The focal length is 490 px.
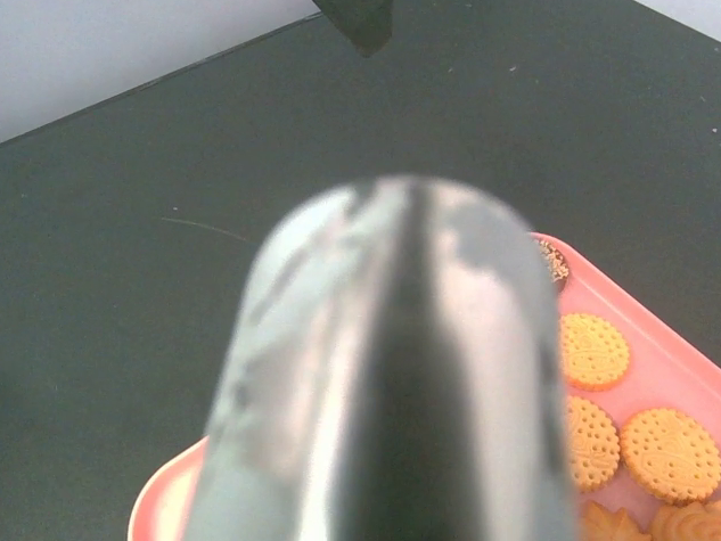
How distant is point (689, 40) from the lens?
0.477m

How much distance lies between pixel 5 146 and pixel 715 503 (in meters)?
0.561

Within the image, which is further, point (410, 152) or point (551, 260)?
point (410, 152)

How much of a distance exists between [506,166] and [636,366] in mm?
174

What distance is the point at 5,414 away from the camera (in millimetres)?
283

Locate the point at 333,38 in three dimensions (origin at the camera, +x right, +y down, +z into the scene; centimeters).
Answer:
(-2.8, -23.4, 49.5)

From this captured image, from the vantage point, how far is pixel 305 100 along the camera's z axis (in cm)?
43.9

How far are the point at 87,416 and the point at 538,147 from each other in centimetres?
37.1

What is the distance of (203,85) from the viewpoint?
0.455m

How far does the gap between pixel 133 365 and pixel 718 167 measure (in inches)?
17.47

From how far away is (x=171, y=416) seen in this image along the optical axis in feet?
0.919

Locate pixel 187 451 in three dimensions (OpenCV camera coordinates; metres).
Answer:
(-0.092, 0.096, 0.259)

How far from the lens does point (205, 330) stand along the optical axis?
311 mm

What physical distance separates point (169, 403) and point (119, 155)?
23.0cm

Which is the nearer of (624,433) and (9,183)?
(624,433)

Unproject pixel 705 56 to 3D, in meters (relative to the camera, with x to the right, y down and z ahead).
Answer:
(0.323, -0.200, 0.462)

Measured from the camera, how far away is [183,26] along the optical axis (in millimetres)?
499

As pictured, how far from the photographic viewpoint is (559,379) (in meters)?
0.282

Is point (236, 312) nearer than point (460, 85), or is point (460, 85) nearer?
point (236, 312)

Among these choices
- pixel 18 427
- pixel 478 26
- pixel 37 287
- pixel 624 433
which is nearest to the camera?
pixel 624 433

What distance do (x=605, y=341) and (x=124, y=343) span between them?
0.291 meters

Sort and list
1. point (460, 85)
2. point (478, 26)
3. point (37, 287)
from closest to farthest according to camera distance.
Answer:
1. point (37, 287)
2. point (460, 85)
3. point (478, 26)

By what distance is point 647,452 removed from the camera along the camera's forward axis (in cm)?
25.1
